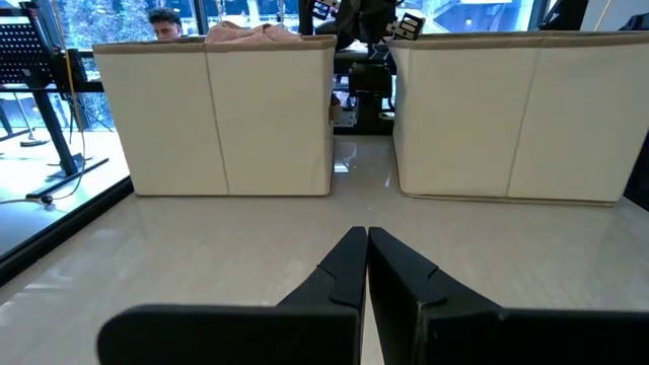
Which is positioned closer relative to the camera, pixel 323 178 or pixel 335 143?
pixel 323 178

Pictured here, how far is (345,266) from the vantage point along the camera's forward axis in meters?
0.074

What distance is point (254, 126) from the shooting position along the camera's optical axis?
43.1 cm

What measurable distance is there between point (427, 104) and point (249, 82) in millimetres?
223

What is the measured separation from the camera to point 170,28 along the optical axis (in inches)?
96.05

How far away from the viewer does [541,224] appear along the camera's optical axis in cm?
39.8

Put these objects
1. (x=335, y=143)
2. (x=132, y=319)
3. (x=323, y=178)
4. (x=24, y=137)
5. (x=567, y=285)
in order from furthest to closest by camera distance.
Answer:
(x=24, y=137) → (x=335, y=143) → (x=323, y=178) → (x=567, y=285) → (x=132, y=319)

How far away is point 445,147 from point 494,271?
17.0cm

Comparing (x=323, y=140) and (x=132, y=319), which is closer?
(x=132, y=319)

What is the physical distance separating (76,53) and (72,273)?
7.680 ft

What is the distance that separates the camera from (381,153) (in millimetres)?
630

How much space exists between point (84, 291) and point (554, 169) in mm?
552

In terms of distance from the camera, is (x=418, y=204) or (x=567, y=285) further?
(x=418, y=204)

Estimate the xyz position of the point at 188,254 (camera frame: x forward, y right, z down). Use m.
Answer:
(0.362, -0.154, 0.077)

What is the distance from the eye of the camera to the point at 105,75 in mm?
412

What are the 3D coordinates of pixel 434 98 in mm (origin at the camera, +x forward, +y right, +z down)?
(404, 132, -108)

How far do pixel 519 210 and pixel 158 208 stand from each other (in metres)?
0.491

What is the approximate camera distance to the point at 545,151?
1.342 feet

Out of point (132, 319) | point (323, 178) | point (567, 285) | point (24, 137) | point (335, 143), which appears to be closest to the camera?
point (132, 319)

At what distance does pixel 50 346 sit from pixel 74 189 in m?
2.887

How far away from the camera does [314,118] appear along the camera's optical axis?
16.69 inches

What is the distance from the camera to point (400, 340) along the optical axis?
6.9 centimetres

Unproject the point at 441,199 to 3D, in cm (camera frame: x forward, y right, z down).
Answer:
(46.2, 16.1, 1.9)
